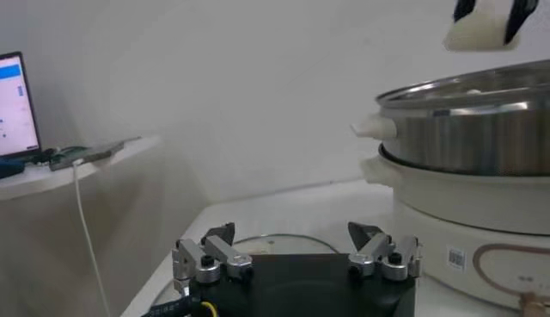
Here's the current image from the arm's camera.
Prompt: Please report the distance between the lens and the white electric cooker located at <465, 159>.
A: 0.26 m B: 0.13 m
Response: A

